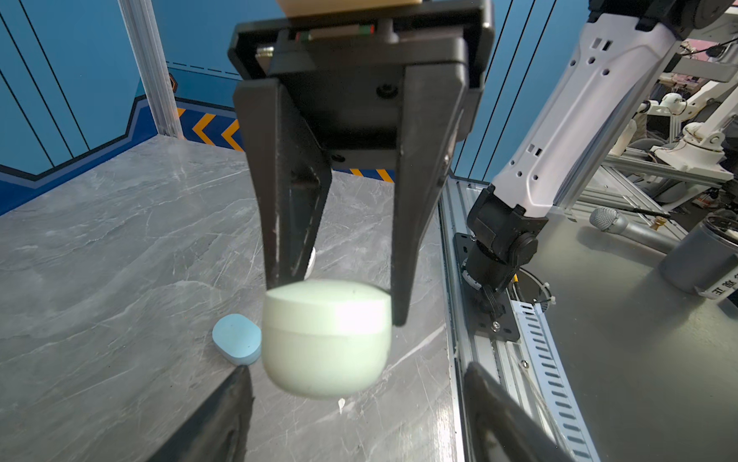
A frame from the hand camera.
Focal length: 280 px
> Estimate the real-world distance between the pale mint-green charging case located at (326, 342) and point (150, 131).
about 87.1 cm
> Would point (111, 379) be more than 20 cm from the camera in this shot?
yep
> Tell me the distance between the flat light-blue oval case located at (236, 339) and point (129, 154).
about 55.0 cm
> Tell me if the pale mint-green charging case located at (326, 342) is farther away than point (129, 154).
nope
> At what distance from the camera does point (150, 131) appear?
about 69.3 cm
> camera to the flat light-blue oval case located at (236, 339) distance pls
about 31.2 cm
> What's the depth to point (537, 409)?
about 33.7 cm
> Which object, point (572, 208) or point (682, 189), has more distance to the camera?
point (682, 189)
